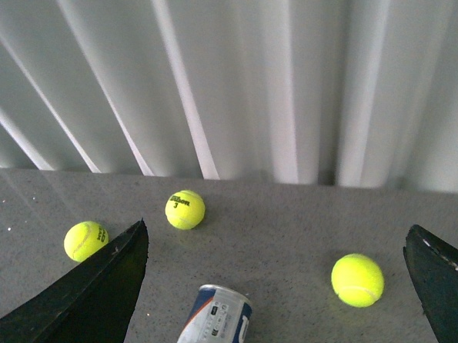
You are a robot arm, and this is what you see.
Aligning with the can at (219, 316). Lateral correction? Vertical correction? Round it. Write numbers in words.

four centimetres to the left / twenty-seven centimetres down

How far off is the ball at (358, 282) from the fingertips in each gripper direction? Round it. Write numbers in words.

fourteen centimetres to the right / twenty-six centimetres down / nineteen centimetres forward

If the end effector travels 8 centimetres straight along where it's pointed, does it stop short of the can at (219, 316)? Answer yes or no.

yes

